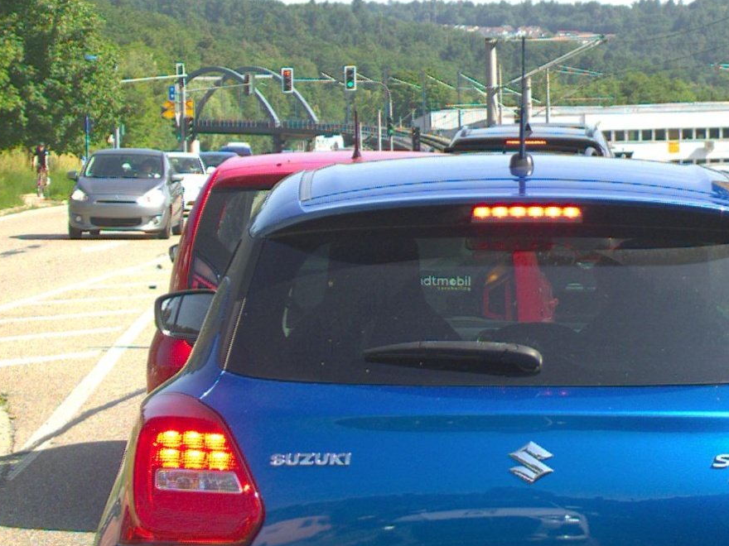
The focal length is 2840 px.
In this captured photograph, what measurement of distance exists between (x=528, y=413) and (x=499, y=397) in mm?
75

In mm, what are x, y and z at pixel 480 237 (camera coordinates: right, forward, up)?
(222, 5432, 68)

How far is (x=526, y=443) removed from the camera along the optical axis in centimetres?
526

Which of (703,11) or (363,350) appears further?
(703,11)

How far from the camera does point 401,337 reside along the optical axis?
6.51 metres

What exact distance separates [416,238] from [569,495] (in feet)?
1.99

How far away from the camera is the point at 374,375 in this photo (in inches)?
220

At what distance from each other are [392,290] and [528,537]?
52 centimetres

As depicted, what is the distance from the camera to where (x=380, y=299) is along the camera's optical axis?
6484 mm

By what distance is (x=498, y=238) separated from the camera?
18.2ft

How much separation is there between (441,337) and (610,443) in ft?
4.17

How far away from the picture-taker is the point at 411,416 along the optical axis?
533 cm

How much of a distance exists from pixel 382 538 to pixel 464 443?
0.23 m

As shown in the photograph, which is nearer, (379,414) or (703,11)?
(379,414)

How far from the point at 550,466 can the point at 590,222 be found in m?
0.51

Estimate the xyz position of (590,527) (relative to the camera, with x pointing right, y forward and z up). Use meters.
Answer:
(0.42, 5.24, -0.47)

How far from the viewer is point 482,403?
17.6ft

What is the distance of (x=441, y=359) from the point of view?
661 centimetres

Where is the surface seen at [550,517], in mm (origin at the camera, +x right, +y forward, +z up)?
(345, 5261, -450)

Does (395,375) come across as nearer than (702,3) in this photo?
Yes

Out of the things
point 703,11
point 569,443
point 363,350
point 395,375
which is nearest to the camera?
point 569,443

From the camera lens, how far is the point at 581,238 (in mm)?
5557

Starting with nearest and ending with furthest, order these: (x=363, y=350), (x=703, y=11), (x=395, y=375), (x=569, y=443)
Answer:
1. (x=569, y=443)
2. (x=395, y=375)
3. (x=363, y=350)
4. (x=703, y=11)
